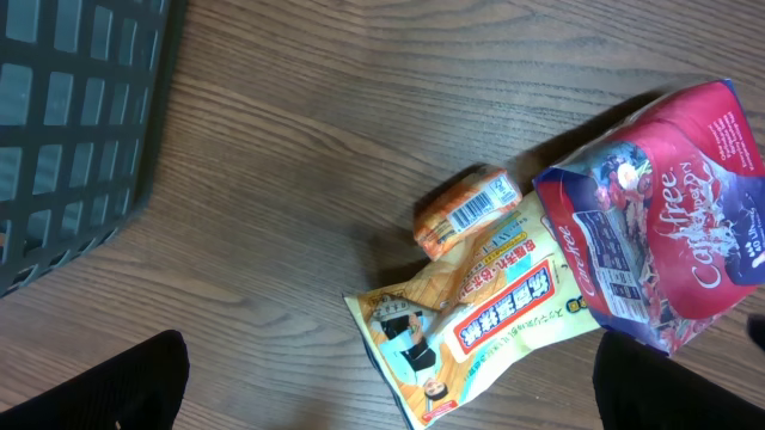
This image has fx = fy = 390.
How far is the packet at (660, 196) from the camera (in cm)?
23.1
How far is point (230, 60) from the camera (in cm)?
29.6
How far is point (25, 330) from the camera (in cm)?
35.7
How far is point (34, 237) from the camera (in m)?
0.198
